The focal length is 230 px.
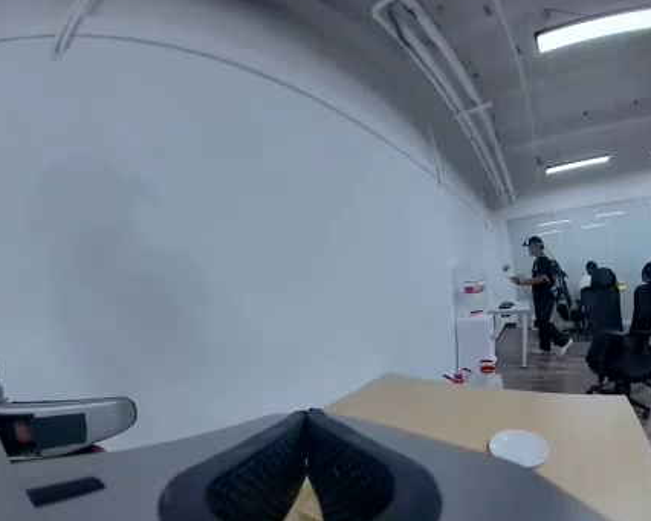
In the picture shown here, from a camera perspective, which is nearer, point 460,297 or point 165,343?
point 165,343

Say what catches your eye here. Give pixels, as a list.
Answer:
- table (572, 430)

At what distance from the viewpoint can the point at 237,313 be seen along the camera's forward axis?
0.603 meters

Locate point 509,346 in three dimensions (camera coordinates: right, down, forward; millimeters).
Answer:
(2724, 1161, 2732)

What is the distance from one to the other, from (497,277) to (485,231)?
3.137ft

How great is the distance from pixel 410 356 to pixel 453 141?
2920 millimetres

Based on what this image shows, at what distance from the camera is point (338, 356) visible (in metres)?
0.823

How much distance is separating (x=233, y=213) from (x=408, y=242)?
103.5 cm

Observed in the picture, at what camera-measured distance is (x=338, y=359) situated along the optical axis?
82.0 centimetres

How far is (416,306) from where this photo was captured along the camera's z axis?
4.251 ft

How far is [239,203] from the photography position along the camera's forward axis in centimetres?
67.2

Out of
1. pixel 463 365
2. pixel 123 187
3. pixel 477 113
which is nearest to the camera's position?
pixel 123 187

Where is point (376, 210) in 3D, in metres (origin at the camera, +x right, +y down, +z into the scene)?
(0.261, -0.260, 1.169)

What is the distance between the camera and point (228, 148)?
67.8 cm

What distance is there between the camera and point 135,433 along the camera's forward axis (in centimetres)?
34.9

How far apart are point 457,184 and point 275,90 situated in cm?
236.7

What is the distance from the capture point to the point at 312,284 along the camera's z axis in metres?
0.804

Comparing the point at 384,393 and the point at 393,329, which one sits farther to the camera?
the point at 393,329
